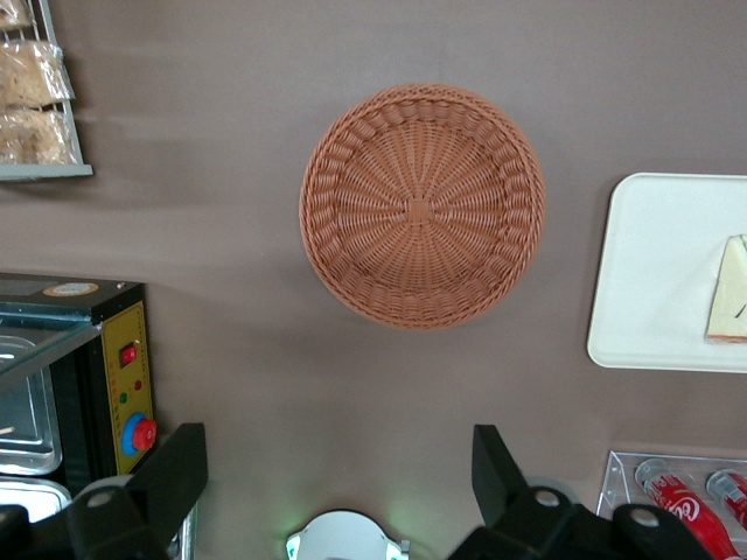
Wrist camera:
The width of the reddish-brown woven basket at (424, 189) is 28.8 centimetres.
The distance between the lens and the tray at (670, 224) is 58.3 centimetres.
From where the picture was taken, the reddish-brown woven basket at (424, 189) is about 57.4 centimetres away.
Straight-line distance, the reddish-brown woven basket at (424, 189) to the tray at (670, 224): 32.4 centimetres.
